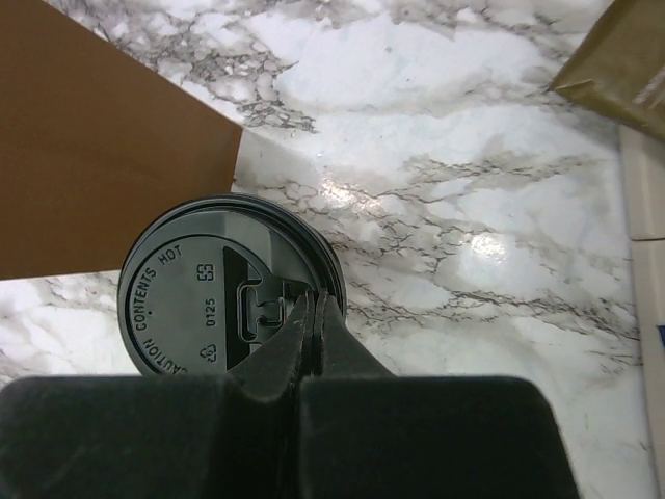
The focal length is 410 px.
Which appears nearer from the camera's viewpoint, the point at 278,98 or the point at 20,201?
the point at 20,201

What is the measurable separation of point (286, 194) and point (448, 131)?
0.13 meters

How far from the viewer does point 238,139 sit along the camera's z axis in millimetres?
328

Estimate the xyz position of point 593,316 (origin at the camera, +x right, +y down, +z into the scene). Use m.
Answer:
(0.180, 0.045, 0.281)

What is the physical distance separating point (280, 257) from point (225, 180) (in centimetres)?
19.8

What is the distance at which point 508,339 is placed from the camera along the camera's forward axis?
0.963 ft

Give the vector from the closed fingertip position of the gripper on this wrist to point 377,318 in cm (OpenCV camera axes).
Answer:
(3.9, 3.2, 16.4)

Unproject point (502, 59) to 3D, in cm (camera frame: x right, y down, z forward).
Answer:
(12.0, -13.8, 29.0)

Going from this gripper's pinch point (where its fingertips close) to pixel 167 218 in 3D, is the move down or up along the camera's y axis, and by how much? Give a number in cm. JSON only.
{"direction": "up", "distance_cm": 3.2}

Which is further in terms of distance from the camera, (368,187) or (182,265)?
(368,187)

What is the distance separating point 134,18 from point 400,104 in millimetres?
246

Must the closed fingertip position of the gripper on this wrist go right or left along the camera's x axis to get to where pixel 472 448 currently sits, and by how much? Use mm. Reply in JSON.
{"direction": "right", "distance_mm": 16}

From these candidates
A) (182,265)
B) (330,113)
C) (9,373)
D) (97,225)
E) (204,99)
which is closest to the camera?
(182,265)

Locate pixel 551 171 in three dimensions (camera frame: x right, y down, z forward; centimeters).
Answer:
(15.2, -5.7, 28.5)

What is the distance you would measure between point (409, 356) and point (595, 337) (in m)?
0.13

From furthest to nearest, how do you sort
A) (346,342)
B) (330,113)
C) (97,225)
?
(330,113), (97,225), (346,342)

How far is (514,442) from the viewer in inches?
1.20

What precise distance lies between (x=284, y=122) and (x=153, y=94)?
4.82 inches

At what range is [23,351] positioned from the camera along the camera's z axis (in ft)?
1.26

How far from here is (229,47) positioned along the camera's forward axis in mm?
333

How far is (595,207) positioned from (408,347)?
16.5 cm

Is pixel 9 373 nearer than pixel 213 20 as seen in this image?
No

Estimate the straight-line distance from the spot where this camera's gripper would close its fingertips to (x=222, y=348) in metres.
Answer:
0.04

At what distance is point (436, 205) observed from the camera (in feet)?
0.99

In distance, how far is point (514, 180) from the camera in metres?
0.29

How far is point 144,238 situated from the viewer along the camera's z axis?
0.15 m

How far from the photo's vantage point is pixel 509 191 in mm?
291
